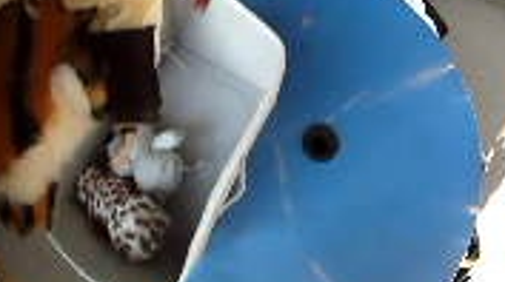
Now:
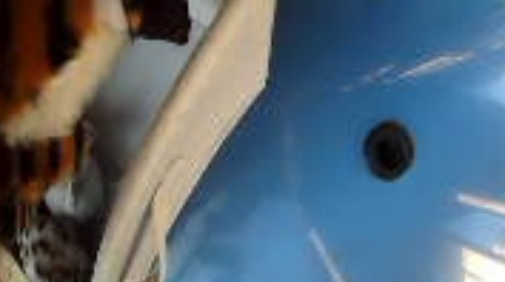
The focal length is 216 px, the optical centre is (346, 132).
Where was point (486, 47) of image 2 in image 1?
[403, 61]
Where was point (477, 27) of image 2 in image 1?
[394, 48]
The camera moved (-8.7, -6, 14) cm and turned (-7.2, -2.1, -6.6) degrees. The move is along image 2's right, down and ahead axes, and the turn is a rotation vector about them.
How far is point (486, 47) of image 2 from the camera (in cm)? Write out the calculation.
Match in image 1: (403, 61)
Lens distortion: too large to triangulate
Estimated depth ~ 36.9 cm
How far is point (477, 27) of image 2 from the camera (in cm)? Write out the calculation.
Match in image 1: (394, 48)
Lens distortion: too large to triangulate
Estimated depth ~ 36.1 cm
